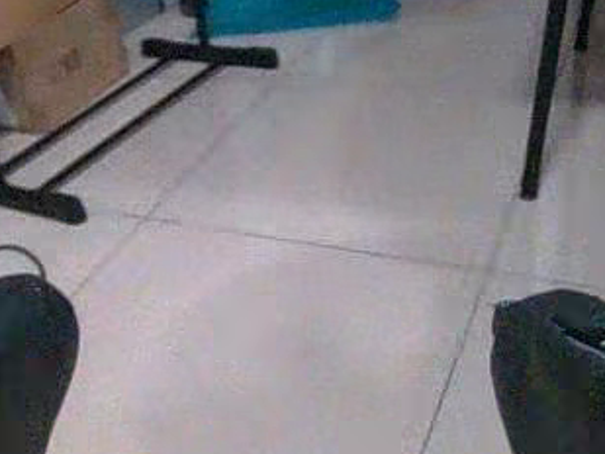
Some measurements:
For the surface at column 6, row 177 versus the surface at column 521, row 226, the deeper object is the surface at column 6, row 177.
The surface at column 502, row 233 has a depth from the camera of 1.19m.
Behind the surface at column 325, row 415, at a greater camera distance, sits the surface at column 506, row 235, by 0.25m.
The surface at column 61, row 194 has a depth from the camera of 1.34m.
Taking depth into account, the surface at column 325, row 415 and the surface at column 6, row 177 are 0.85m apart.
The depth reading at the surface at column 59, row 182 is 1.42m.
